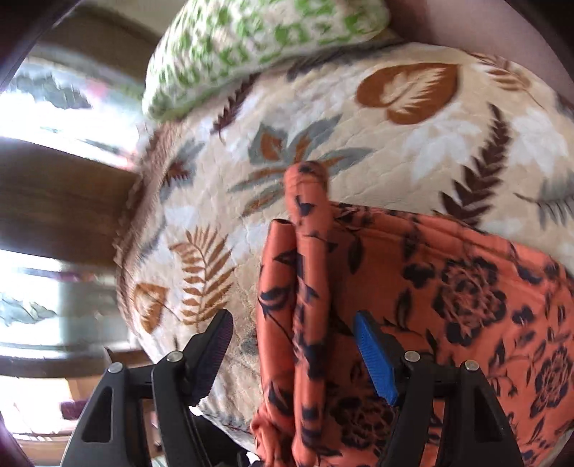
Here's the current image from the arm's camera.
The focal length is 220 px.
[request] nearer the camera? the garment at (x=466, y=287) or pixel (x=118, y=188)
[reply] garment at (x=466, y=287)
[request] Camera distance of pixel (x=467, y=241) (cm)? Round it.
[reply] 14
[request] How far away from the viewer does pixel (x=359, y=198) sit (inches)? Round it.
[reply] 8
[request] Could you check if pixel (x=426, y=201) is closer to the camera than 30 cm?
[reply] Yes.
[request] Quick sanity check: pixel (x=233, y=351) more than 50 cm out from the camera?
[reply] No.
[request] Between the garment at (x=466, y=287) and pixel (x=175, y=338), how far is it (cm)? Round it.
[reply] 39
